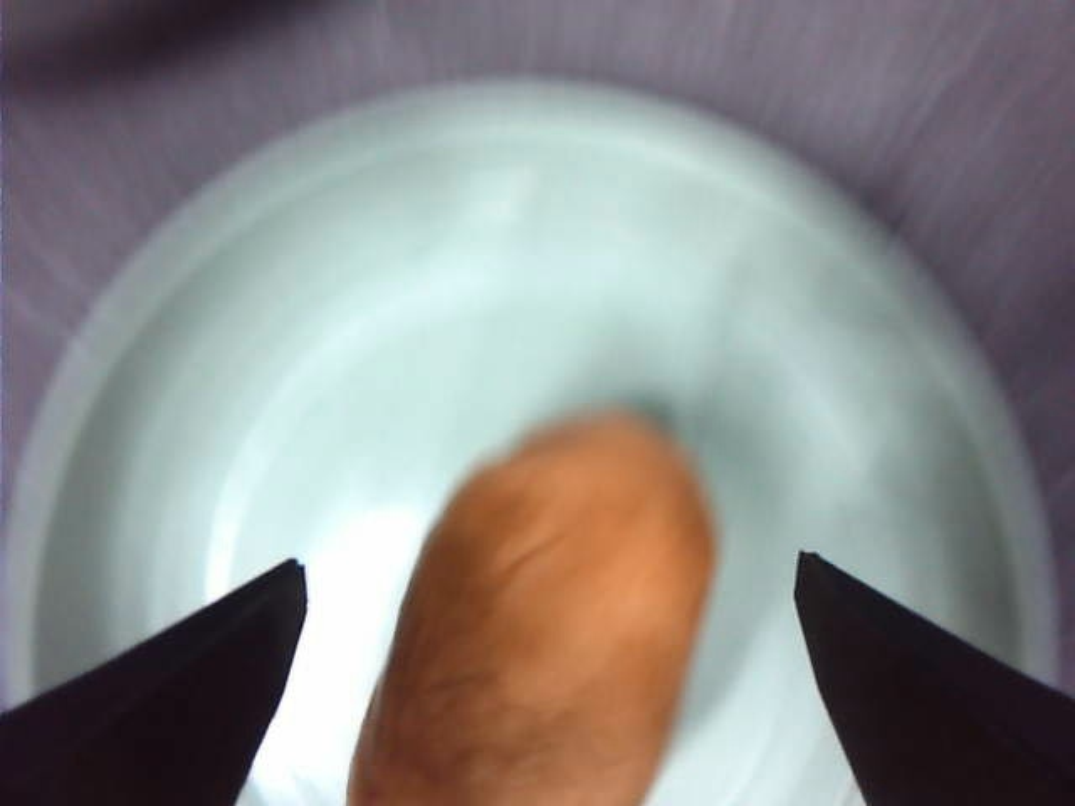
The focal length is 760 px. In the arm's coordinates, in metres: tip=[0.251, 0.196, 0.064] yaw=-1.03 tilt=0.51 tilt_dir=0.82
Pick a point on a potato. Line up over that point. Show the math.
Potato: at (543, 630)
Going straight down, the gripper lands at: (557, 582)
Offset right in the picture ~ 0.001 m
Offset up in the picture ~ -0.004 m
Picture right, in the arm's axes = (cos(yaw), sin(yaw)) = (cos(-1.03), sin(-1.03)) = (0.515, -0.857)
Picture up, in the arm's axes = (-sin(yaw), cos(yaw)) = (0.857, 0.515)
Move = offset right * picture right + offset up * picture up = 0.001 * (0.515, -0.857) + (-0.004) * (0.857, 0.515) = (-0.003, -0.003) m
Goal = tip + move = (0.251, 0.196) + (-0.003, -0.003) = (0.248, 0.193) m
Distance to move = sqrt((-0.003)**2 + (-0.003)**2) = 0.004 m
Lined up to begin with (within 0.02 m)? 0.004 < 0.02, so yes
